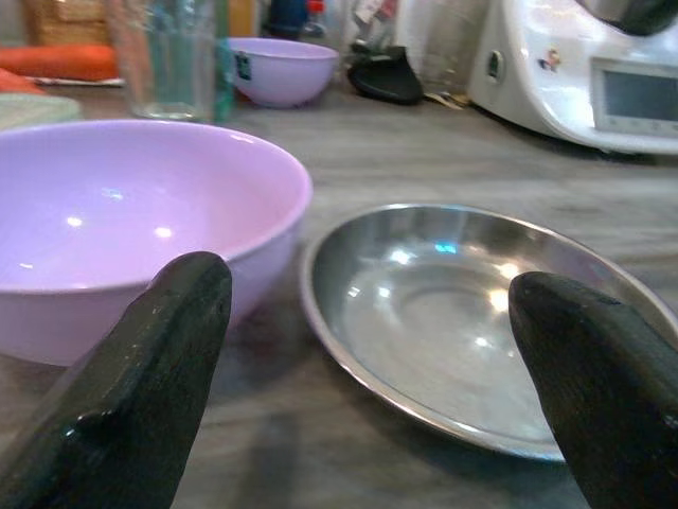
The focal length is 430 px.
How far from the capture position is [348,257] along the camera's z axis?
19.5cm

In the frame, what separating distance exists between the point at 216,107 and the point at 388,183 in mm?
189

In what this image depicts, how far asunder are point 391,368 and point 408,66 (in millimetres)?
503

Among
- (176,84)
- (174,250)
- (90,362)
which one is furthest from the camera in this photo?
(176,84)

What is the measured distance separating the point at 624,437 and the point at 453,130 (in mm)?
468

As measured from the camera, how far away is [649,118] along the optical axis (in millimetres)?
451

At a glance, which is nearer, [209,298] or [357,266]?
[209,298]

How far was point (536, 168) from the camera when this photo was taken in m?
0.413

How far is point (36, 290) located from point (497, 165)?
0.387 m

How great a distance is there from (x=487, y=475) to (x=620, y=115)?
450 mm

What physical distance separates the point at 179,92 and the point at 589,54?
0.414 metres

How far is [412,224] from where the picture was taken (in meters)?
0.224

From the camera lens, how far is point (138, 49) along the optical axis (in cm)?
30.0

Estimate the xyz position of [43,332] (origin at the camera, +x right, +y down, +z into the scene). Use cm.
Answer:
(-7.3, 1.9, 10.4)

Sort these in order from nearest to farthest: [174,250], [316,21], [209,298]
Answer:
1. [209,298]
2. [174,250]
3. [316,21]

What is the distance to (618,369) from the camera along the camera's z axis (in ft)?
0.215

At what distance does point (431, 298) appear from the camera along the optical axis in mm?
207

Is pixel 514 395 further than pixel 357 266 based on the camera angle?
No

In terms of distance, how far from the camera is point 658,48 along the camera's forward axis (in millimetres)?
465

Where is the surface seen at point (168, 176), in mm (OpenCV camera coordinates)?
(-83, -36, 203)

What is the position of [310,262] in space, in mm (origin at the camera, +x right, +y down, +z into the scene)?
(-13, 4, 172)

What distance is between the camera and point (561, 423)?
8.0 cm

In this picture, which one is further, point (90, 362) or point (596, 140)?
point (596, 140)
